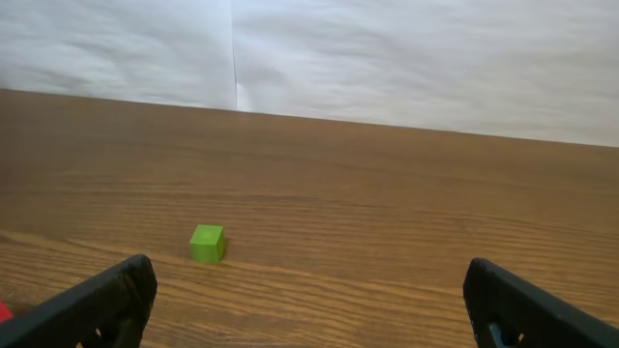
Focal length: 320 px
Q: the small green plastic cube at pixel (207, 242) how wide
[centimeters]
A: About 3.2cm.
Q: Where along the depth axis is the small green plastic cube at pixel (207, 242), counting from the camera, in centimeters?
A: About 30.6cm.
